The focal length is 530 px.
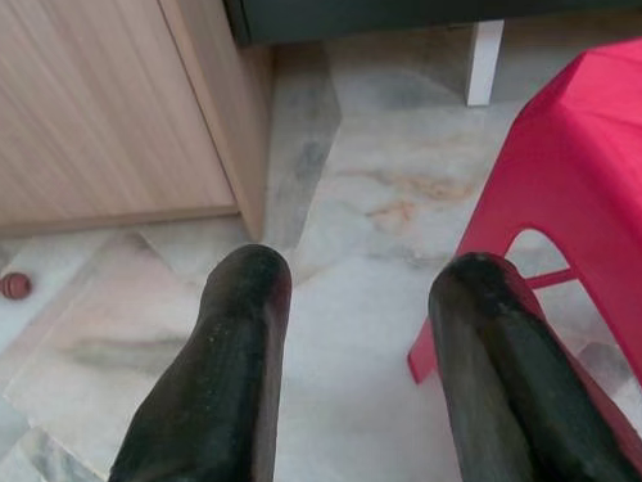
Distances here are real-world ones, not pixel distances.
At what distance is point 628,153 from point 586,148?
1.8cm

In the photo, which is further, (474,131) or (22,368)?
(474,131)

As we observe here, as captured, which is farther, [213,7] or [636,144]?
[213,7]

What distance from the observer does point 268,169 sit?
894 mm

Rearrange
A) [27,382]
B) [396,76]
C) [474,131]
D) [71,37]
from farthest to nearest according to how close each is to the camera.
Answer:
[396,76] → [474,131] → [27,382] → [71,37]

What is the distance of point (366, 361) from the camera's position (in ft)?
2.210

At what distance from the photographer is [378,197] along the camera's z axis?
2.737ft

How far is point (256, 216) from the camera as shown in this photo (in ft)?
2.537

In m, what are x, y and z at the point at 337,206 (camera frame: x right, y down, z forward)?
(0.026, -0.055, 0.833)

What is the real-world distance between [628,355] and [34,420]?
0.709 metres

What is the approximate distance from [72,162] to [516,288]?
2.220 feet

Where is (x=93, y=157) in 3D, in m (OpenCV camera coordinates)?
(-0.282, -0.103, 0.651)

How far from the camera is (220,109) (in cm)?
61.6

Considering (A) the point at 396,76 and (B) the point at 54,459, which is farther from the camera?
(A) the point at 396,76

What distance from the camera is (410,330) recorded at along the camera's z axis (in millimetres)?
693

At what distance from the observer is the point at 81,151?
64.2 centimetres

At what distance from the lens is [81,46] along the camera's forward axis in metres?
0.524

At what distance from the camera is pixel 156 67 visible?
54.3 cm

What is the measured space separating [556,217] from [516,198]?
4.4cm

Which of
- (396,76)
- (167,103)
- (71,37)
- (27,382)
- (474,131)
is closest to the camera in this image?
(71,37)

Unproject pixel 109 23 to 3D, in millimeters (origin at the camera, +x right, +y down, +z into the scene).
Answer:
(-201, -206, 503)

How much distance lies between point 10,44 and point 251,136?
33.0 centimetres

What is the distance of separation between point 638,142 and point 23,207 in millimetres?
747
